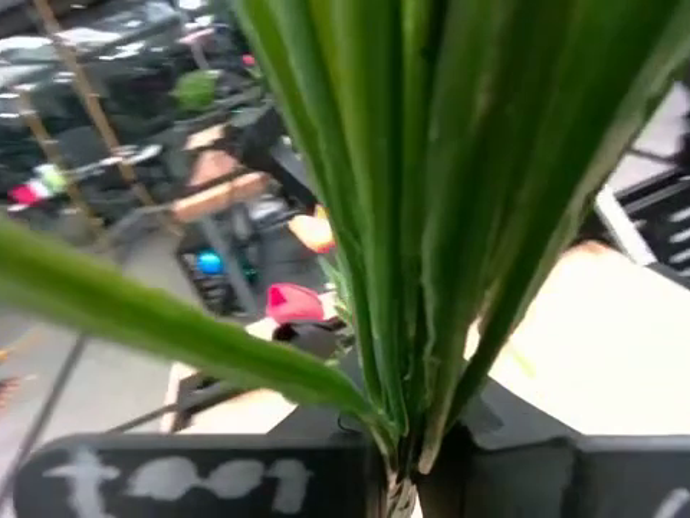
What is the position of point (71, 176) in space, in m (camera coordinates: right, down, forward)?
(-2.202, -0.665, 3.776)

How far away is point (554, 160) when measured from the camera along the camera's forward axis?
0.196 ft

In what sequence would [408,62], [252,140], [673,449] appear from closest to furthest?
[673,449]
[408,62]
[252,140]

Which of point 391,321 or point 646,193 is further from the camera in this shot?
point 646,193

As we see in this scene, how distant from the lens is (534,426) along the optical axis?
0.195 ft

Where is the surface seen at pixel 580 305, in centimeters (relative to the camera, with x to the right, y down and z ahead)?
(33.4, 6.6, 65.1)

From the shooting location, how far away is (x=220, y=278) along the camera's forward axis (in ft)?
8.31

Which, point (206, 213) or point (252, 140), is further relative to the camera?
point (206, 213)

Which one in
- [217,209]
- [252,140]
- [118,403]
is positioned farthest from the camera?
[118,403]

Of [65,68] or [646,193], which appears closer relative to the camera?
[646,193]

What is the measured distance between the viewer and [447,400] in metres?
0.07

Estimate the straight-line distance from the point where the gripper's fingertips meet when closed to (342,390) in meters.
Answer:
0.04

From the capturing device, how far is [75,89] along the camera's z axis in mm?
3936

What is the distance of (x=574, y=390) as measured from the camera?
0.54 meters

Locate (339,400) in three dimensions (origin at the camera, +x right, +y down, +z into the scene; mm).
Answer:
(-1, 21, 67)

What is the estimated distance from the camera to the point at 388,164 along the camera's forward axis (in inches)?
2.39

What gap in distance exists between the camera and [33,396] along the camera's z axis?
8.474 feet

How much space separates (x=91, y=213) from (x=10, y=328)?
1.07m

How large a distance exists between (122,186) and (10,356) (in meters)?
1.52

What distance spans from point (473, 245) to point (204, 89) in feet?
8.54

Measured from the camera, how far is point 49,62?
3865mm

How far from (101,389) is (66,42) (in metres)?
2.99

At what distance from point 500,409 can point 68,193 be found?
4.42 metres

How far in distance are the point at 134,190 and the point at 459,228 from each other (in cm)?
428.9

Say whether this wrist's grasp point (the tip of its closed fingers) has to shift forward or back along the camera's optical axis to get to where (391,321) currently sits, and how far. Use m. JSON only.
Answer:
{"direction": "back", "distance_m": 0.038}

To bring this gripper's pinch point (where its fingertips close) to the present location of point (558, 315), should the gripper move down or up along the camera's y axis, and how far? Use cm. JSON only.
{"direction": "down", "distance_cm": 6.0}

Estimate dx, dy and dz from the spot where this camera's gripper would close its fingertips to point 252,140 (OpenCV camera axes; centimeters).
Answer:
(-14.3, -18.7, 55.1)
